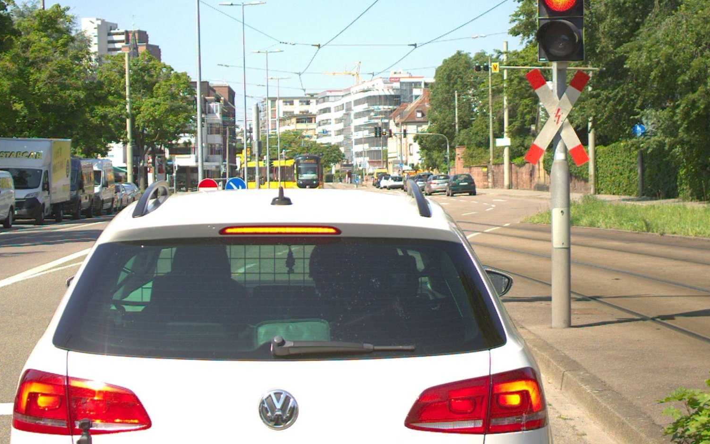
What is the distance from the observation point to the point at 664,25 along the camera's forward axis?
55.8 meters

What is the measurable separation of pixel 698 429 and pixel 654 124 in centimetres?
6204

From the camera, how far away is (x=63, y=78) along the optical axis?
63.2m

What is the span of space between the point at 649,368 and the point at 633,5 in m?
49.0

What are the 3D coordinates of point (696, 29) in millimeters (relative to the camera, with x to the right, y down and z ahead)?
(11261, -6312, 53309)

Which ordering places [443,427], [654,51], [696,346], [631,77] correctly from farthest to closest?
[631,77]
[654,51]
[696,346]
[443,427]

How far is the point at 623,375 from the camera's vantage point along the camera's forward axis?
35.2 ft

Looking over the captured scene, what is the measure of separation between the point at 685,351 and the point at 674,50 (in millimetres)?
41224

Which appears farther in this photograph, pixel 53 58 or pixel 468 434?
pixel 53 58

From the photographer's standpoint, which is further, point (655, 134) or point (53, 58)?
point (655, 134)

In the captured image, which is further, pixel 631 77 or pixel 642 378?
pixel 631 77

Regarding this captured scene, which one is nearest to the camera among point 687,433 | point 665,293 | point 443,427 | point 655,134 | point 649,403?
point 443,427

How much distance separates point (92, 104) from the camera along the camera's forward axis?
74241 mm

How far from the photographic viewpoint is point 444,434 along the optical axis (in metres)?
4.47

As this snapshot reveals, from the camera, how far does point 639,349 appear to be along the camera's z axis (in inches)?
479

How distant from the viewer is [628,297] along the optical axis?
1748 centimetres

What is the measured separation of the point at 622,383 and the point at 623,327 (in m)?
3.64

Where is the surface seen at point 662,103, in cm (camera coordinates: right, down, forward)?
(1211, -463, 6355)

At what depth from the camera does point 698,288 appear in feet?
61.1

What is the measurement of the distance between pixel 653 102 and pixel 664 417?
51778 mm

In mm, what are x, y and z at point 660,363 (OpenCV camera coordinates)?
(2140, 985, 11359)

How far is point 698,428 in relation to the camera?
782 centimetres

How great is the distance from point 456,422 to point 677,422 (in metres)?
3.47
